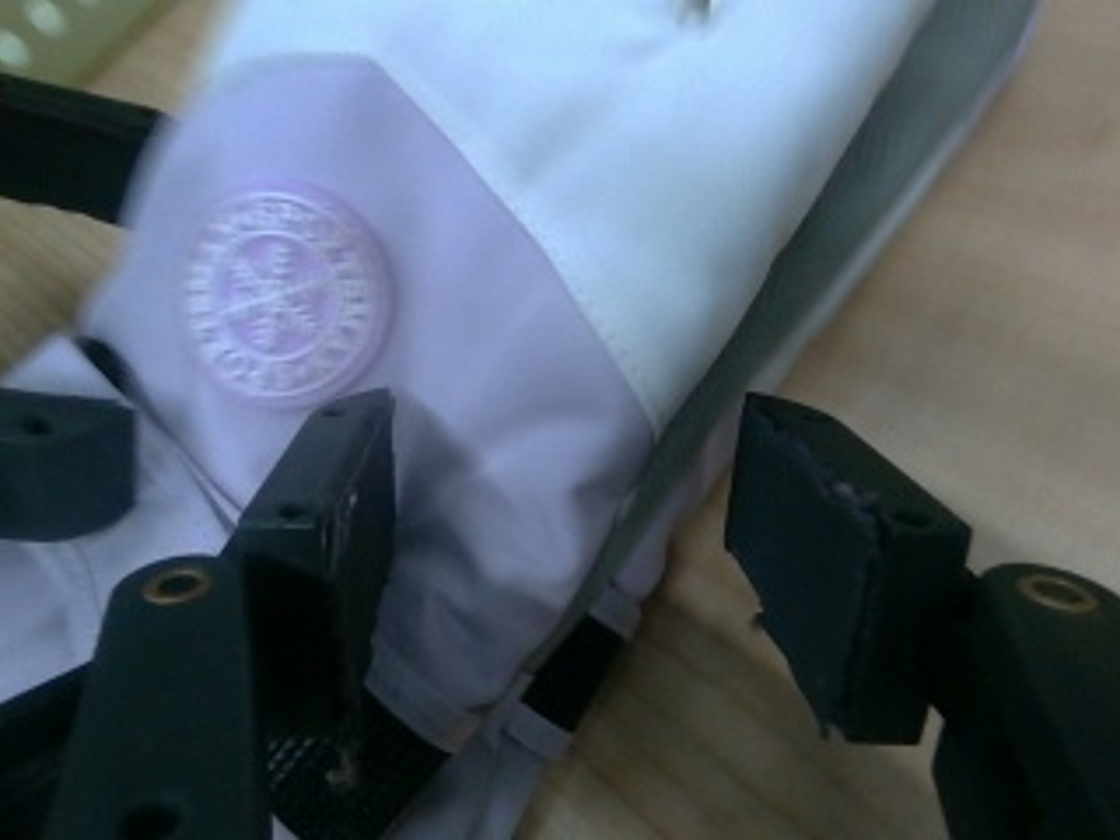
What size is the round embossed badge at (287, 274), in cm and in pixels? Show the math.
Actual size ~ 2.9 cm
Edge pixels: (287, 187), (287, 404)
Size in the image = 404 - 187 = 217 px
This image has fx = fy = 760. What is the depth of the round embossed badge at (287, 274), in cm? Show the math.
Distance from the camera = focal length * actual size / size in the image = 760 * 2.9 / 217 = 10.2 cm
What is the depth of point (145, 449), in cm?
12.2
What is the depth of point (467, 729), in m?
0.091
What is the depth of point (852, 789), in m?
0.109
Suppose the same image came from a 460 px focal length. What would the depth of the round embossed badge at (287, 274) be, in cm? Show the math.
Distance from the camera = focal length * actual size / size in the image = 460 * 2.9 / 217 = 6.1 cm
